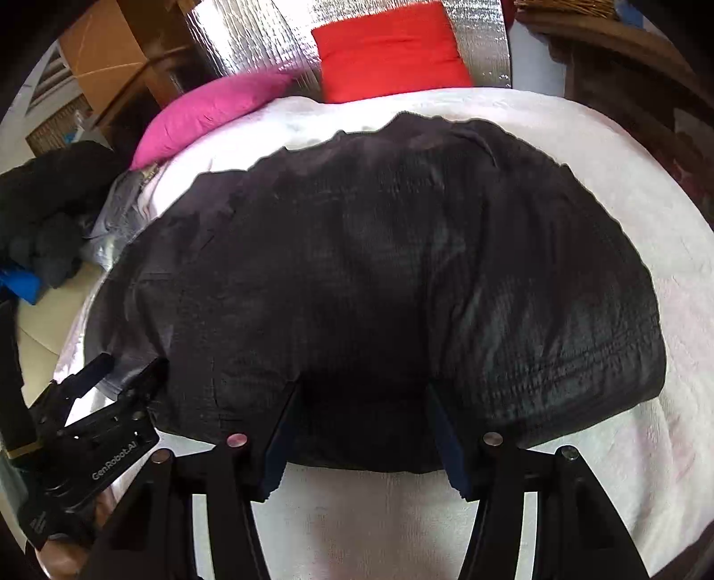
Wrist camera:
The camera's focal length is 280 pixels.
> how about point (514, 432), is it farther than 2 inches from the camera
yes
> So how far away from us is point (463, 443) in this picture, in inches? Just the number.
2.7
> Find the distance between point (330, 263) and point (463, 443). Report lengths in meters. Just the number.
0.094
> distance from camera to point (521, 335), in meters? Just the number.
0.096
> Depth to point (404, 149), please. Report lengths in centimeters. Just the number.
15.2
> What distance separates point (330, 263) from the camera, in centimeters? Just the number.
12.5
